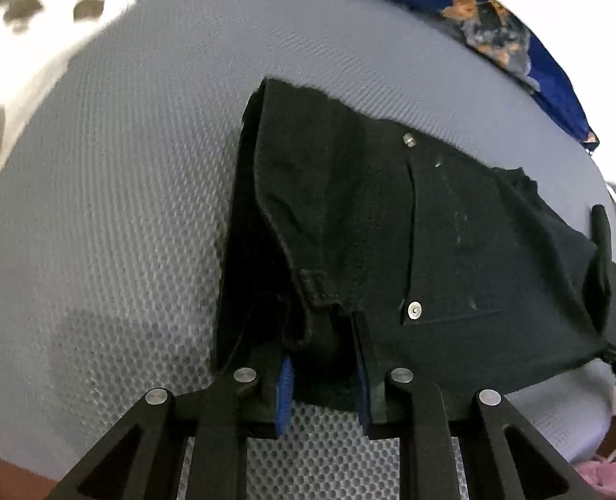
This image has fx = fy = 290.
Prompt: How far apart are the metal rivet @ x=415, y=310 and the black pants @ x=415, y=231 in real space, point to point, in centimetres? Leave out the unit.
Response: 4.5

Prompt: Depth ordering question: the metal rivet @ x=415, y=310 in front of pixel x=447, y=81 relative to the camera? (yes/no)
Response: Yes.

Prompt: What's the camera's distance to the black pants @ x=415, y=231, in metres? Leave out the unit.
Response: 0.160

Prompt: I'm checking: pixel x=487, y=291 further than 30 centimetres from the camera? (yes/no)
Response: No.

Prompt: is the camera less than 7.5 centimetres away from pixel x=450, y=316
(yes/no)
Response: No.

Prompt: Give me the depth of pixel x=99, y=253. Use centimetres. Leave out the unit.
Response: 13.9

